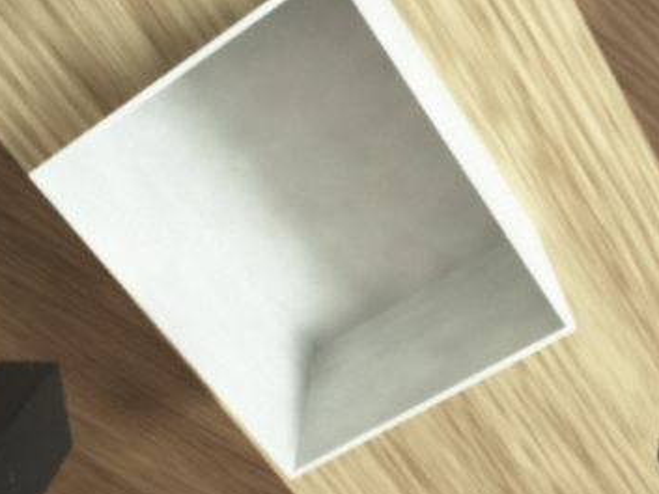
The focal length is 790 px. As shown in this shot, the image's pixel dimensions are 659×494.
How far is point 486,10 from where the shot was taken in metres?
0.293

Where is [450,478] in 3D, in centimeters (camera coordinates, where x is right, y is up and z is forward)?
(5.9, -11.2, 38.0)

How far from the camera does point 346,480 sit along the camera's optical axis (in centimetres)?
38.5

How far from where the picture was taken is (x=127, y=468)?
1.292 feet

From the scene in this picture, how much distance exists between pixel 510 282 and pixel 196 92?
143 millimetres

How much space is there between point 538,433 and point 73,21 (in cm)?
27.0

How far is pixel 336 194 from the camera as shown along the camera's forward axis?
0.324 meters

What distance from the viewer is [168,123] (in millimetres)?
318

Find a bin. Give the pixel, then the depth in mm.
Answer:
(314,220), 329 mm

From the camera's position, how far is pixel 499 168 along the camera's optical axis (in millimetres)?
317

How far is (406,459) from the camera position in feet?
1.239

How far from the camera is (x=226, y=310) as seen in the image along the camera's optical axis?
0.987 ft

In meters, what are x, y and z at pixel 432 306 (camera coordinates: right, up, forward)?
(0.042, -0.024, 0.318)
